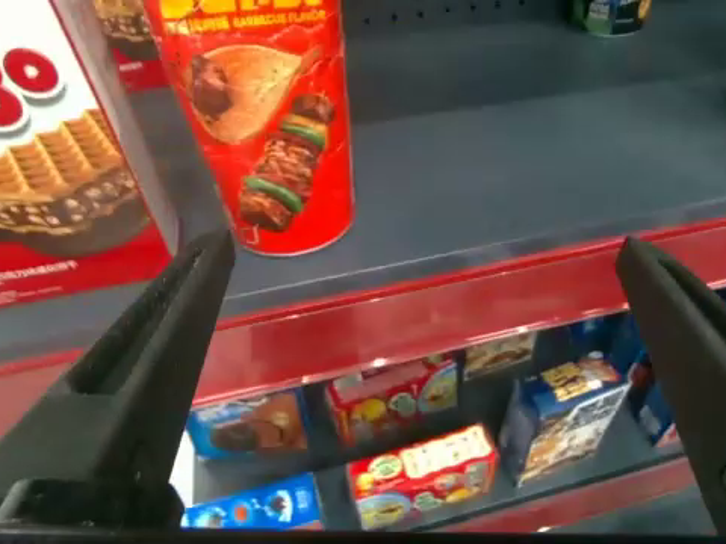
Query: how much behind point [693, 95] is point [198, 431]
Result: 18.5 centimeters
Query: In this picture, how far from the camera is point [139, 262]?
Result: 23.2 centimeters
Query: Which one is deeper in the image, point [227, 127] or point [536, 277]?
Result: point [536, 277]
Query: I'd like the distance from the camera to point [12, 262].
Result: 21.7 centimeters
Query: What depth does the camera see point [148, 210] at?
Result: 21.5 centimeters
